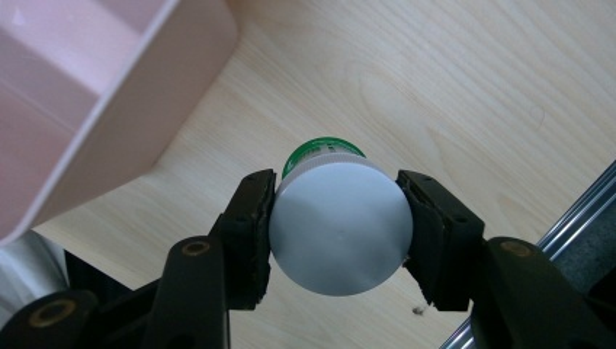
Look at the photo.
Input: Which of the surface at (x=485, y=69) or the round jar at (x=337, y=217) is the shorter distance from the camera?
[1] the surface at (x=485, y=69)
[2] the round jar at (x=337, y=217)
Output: 2
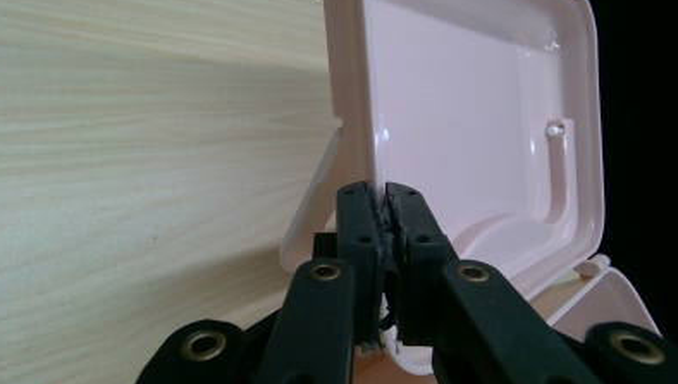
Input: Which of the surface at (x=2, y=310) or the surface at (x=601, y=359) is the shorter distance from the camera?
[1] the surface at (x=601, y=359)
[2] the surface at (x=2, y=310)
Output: 1
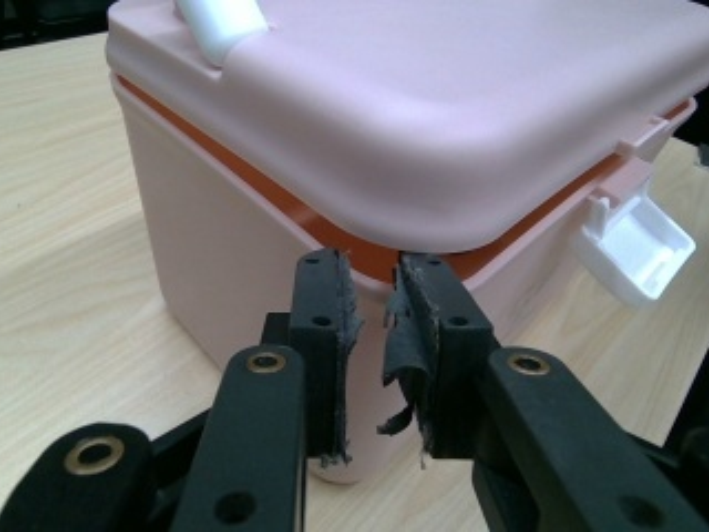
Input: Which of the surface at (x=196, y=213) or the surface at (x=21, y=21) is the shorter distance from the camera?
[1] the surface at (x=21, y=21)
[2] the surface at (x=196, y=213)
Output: 2
